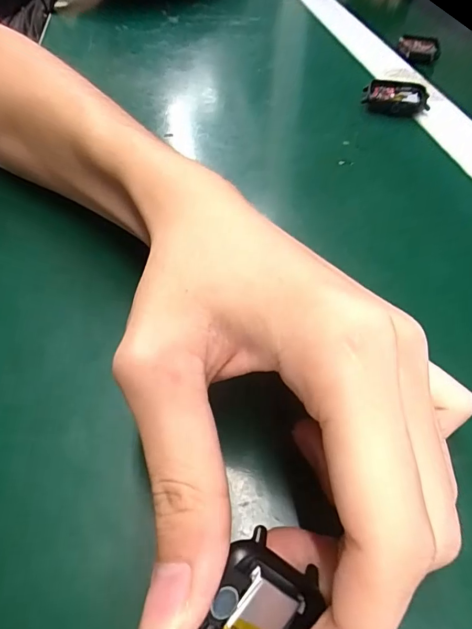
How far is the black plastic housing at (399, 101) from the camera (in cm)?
30.5
